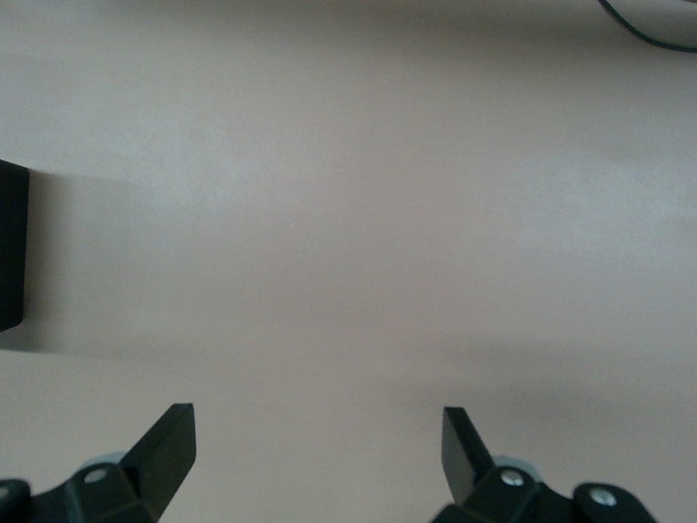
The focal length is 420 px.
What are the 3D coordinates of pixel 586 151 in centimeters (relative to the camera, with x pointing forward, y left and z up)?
(56.9, -32.0, 15.1)

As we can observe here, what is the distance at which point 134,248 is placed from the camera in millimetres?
583

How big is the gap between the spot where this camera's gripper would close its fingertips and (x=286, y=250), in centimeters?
43.1

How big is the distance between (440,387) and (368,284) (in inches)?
6.92

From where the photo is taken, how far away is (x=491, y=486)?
0.102 meters

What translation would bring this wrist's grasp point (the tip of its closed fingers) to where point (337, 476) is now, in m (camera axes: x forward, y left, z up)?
(0.433, 0.009, -0.244)

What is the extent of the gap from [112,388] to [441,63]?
0.642 m

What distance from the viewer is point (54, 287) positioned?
1.924 ft

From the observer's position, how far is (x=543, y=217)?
57.5 cm

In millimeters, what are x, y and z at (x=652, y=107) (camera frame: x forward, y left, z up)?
(565, -408, 211)

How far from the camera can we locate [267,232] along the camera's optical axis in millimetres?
579

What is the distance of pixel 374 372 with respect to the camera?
58.8 cm

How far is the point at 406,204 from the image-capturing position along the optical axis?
0.575 meters

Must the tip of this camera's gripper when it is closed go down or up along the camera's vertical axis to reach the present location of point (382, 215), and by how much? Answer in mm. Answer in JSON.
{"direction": "up", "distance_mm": 125}

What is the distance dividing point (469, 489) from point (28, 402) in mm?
700

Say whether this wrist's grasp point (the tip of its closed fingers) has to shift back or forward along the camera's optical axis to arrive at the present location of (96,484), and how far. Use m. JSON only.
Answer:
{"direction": "back", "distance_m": 0.061}

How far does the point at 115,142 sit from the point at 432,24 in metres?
0.460

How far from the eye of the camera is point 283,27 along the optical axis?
564 mm

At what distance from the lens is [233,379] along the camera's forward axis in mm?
591

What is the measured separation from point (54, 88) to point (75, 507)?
656 mm

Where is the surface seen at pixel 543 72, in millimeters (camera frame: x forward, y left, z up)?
(564, -260, 257)

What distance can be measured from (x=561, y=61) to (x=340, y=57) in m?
0.298
